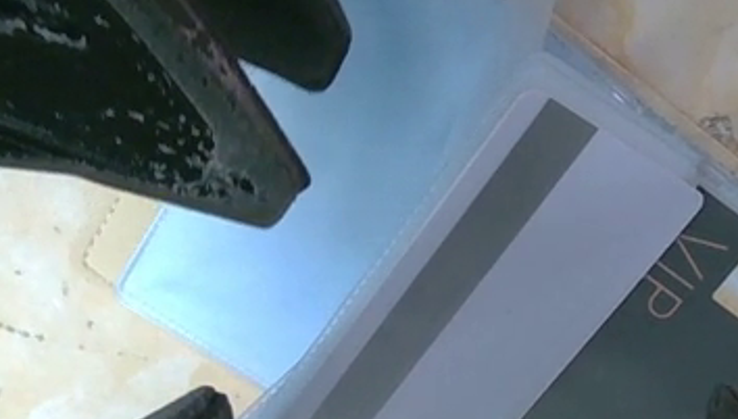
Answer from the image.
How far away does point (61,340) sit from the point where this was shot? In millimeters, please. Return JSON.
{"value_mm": 216}
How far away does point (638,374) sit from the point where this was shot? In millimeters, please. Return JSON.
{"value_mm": 175}
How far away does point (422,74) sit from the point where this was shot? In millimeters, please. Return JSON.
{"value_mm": 177}
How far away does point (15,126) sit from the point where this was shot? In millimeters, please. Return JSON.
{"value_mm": 120}
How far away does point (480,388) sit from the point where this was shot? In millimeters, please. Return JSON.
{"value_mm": 175}
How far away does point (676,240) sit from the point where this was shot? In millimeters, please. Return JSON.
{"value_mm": 168}
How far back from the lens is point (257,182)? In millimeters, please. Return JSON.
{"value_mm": 122}
